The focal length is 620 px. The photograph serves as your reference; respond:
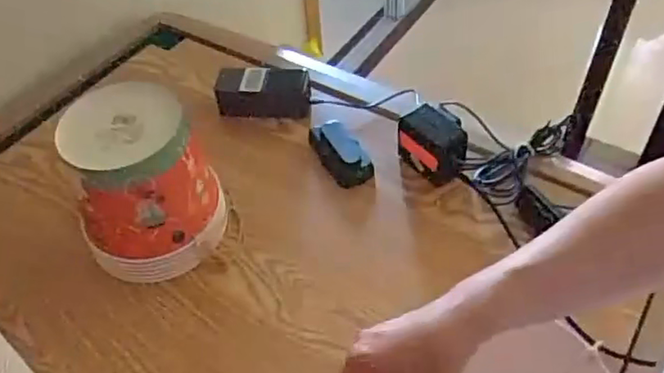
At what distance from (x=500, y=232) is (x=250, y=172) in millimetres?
320

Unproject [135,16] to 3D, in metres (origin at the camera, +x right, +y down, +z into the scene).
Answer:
(-0.422, -0.364, 1.295)

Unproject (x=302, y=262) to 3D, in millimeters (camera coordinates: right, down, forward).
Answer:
(-35, 87, 726)

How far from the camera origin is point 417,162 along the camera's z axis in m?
0.803

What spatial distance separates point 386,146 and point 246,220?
0.211 meters

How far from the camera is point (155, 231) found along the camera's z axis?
2.151 feet

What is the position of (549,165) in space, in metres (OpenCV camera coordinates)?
(0.280, -0.028, 0.819)

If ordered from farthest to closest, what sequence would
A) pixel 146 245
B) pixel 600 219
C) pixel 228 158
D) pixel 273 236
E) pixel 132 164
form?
pixel 228 158
pixel 273 236
pixel 146 245
pixel 132 164
pixel 600 219

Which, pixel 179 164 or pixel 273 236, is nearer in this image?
pixel 179 164

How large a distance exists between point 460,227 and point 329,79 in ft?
1.042

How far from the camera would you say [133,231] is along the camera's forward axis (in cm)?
64.8

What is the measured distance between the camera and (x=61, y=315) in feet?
2.225

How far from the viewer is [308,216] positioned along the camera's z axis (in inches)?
30.30

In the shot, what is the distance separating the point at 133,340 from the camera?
2.152 feet

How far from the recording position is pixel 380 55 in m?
2.489

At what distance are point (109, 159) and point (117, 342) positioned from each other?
0.199m

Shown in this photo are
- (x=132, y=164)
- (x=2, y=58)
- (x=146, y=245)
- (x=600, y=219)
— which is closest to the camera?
(x=600, y=219)

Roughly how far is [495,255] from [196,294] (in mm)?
339

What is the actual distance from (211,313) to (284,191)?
193mm

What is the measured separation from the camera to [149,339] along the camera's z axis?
0.655 m

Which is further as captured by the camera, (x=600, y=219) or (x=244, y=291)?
(x=244, y=291)

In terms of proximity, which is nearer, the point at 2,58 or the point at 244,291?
the point at 244,291

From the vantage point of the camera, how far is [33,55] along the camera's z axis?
4.042 ft
